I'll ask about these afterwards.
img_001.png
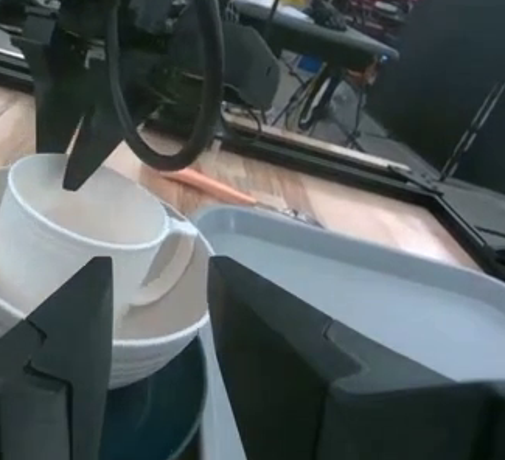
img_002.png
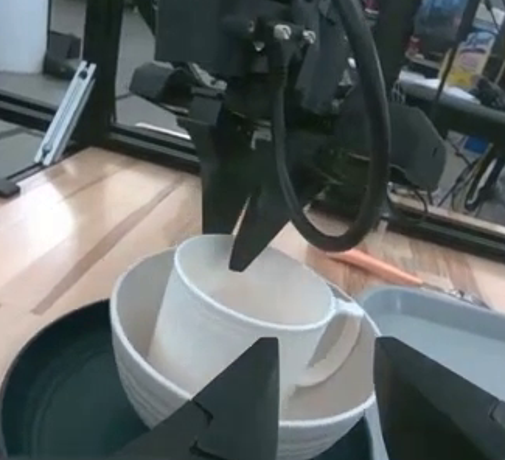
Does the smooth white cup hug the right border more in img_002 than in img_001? yes
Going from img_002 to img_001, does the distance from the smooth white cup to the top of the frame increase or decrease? decrease
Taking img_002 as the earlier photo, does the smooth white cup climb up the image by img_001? yes
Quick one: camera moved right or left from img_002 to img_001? right
